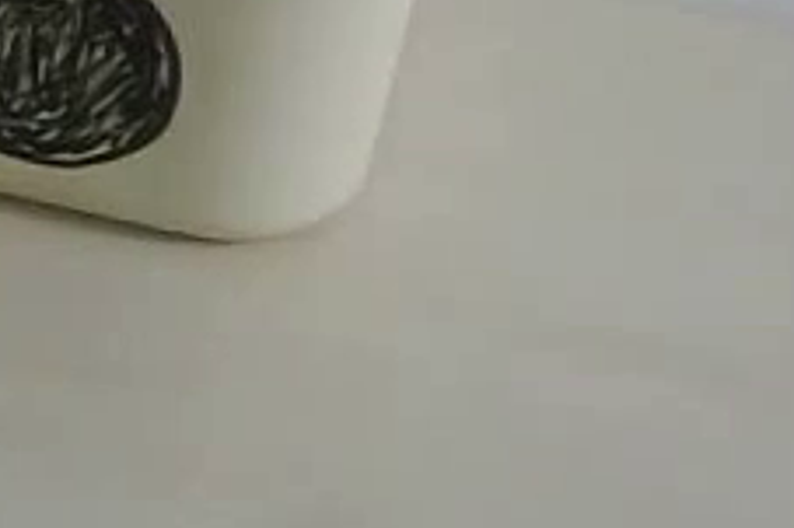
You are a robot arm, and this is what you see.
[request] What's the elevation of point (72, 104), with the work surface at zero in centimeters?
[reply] 4.0cm
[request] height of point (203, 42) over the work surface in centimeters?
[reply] 6.6cm
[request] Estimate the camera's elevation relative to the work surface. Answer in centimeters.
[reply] 26.7cm
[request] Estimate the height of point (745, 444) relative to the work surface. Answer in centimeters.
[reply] 0.0cm
